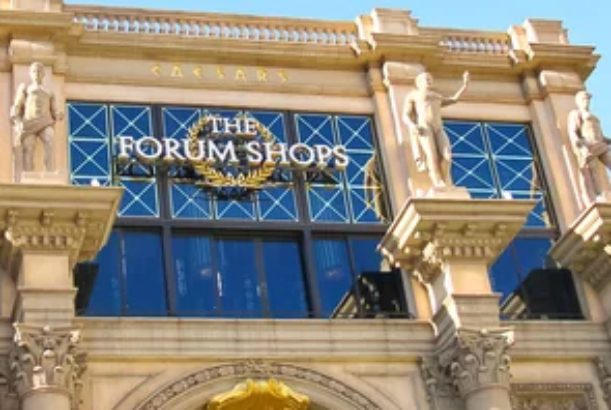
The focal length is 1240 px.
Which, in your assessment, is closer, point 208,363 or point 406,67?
point 208,363

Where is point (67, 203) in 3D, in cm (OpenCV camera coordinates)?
(-488, -1, 2518)

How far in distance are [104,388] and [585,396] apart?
10.8m

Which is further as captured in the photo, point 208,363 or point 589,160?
point 589,160

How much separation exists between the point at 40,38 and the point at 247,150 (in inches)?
221

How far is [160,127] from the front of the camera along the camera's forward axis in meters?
29.4

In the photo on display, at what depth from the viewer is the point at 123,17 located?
30.7 metres

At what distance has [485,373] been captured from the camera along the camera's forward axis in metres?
26.6

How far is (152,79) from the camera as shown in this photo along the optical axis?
30.0 metres

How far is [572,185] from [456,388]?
7.06 meters

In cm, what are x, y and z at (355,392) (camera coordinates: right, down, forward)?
(104, 399, 2689)

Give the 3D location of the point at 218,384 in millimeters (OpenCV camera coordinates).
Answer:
(-1823, 3742, 26082)

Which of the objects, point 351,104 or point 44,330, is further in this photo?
point 351,104

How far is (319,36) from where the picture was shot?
32195mm

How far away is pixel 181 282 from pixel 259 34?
7.52m

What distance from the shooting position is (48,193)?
25.1 meters

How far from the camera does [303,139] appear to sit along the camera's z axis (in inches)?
1195

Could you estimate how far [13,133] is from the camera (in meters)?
26.9

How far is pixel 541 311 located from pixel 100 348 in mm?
10544

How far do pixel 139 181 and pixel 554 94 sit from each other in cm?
1131

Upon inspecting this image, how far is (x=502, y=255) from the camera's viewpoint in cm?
3022
